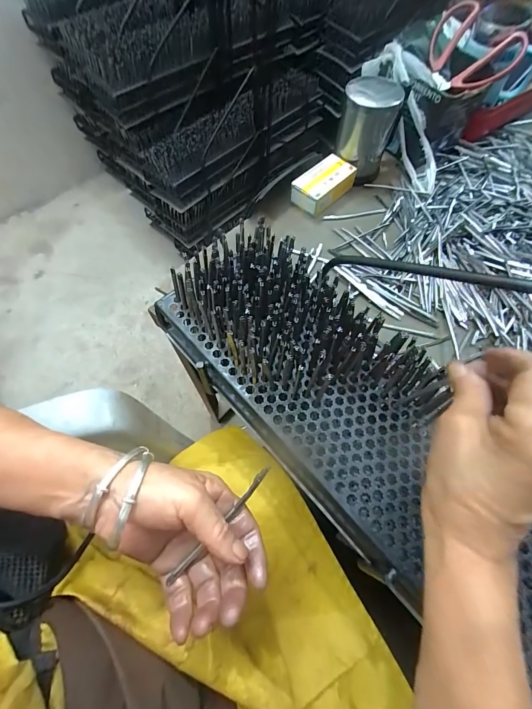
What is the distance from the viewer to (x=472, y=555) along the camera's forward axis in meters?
0.15

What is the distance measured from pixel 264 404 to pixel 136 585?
0.631 ft

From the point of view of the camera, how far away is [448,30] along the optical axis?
500 millimetres

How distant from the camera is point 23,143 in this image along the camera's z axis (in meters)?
0.98

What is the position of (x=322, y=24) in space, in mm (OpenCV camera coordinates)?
(150, -869, 824)

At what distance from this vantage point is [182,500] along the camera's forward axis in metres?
0.21

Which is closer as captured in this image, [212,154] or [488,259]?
[488,259]

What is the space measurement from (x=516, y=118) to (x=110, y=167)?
1.10 metres

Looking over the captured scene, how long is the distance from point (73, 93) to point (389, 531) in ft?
3.93

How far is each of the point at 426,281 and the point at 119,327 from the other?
2.826 ft

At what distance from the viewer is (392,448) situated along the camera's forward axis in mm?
261

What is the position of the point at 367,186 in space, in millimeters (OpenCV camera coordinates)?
(161, -266, 497)

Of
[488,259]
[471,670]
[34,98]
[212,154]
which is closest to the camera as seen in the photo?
[471,670]

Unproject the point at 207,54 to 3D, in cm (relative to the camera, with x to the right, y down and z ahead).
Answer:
(-14.7, -75.3, 78.4)

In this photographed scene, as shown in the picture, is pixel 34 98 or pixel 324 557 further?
pixel 34 98

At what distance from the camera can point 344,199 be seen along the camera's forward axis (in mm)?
486

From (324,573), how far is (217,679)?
0.14 metres

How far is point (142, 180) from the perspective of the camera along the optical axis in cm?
83.6

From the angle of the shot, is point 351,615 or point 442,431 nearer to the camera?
point 442,431

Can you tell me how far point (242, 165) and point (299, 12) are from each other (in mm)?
365

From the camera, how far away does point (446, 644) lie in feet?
0.47

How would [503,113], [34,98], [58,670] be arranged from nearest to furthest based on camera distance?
[58,670] → [503,113] → [34,98]

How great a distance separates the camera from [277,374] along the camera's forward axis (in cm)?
28.8
